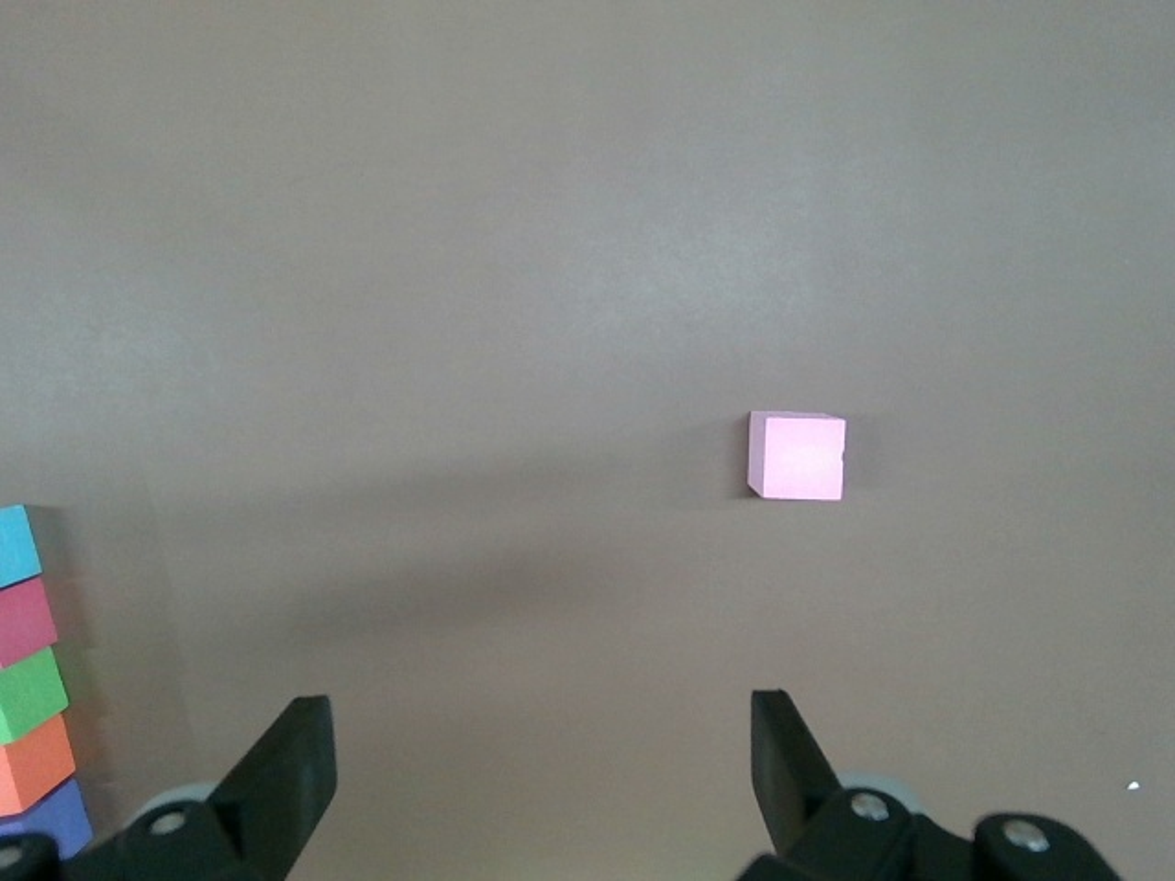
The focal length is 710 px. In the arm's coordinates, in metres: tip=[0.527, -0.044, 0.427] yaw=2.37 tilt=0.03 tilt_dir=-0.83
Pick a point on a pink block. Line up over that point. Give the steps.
Pink block: at (797, 448)
Going straight down, the gripper lands at: (591, 456)
Offset right in the picture ≈ 0.155 m
Offset up in the picture ≈ 0.013 m
Picture right, in the arm's axes = (cos(yaw), sin(yaw)) = (cos(2.37), sin(2.37)) = (-0.717, 0.697)
Picture up, in the arm's axes = (-sin(yaw), cos(yaw)) = (-0.697, -0.717)
Move = offset right × picture right + offset up × picture up = 0.155 × (-0.717, 0.697) + 0.013 × (-0.697, -0.717) = (-0.120, 0.099) m
New position = tip + move = (0.527, -0.044) + (-0.120, 0.099) = (0.407, 0.055) m
Length of the move = √((-0.120)² + 0.099²) = 0.156 m
Lined up before the move (within 0.02 m)? 0.156 ≥ 0.02, so no
